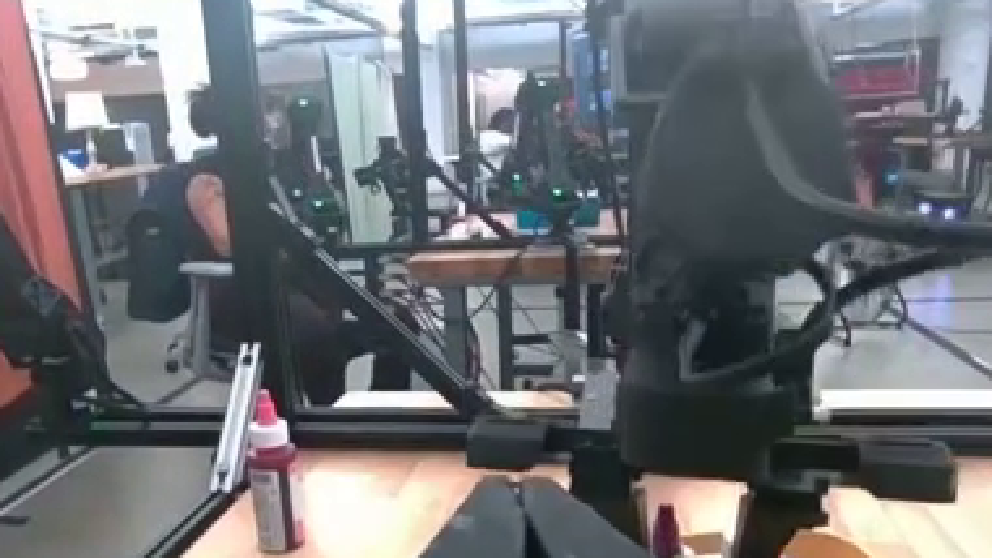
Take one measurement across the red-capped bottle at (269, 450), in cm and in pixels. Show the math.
Physical span ≈ 12.2 cm
Endpoints: (261, 389), (284, 552)
Apparent span = sqrt((284 - 261)^2 + (552 - 389)^2) = 165 px
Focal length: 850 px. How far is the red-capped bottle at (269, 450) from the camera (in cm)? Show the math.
Distance from the camera = focal length * physical span / apparent span = 850 * 12.2 / 165 = 62.8 cm
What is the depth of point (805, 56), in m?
0.26
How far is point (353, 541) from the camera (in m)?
0.64
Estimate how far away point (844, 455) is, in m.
0.31
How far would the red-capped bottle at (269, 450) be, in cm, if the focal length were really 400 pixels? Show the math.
Distance from the camera = focal length * physical span / apparent span = 400 * 12.2 / 165 = 29.6 cm
